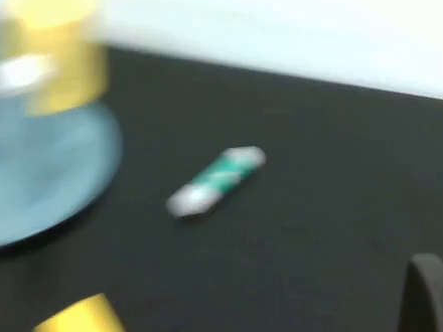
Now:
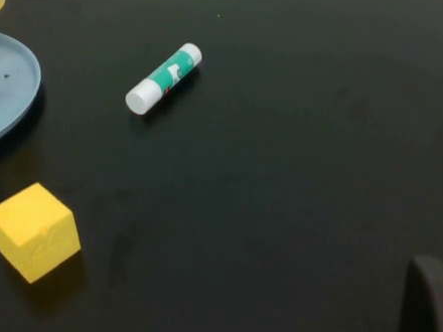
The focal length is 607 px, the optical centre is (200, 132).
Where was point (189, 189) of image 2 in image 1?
[222, 309]
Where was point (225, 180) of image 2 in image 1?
[253, 305]
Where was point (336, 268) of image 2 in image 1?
out of view
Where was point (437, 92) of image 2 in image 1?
out of view
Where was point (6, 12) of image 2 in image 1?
hidden
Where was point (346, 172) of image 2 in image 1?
[359, 317]
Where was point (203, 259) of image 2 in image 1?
out of view
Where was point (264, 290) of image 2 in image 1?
out of view
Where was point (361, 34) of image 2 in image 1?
[398, 160]
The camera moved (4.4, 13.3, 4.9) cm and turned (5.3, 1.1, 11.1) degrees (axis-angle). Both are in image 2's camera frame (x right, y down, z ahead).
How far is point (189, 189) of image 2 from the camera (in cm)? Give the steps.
Same point in image 1: (222, 309)
Lens distortion: small
Corrected for the turn = (222, 309) rotated by (-5.3, -1.1, -11.1) degrees = (251, 364)
Disparity in y = 364 − 189 = 175 px
Pixels from centre = 364 − 132 = 232 px
Depth = (focal length × move down − pixels from centre × move ahead) / disparity = (607 × 13.3 − 232 × 4.9) / 175 = (8073.1 − 1136.8) / 175 = 6936.3 / 175 = 39.6 cm
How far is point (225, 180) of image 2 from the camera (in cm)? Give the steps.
Same point in image 1: (253, 305)
Lens distortion: small
Corrected for the turn = (253, 305) rotated by (-5.3, -1.1, -11.1) degrees = (282, 354)
Disparity in y = 354 − 180 = 174 px
Pixels from centre = 354 − 132 = 222 px
Depth = (focal length × move down − pixels from centre × move ahead) / disparity = (607 × 13.3 − 222 × 4.9) / 174 = (8073.1 − 1087.8) / 174 = 6985.3 / 174 = 40.1 cm
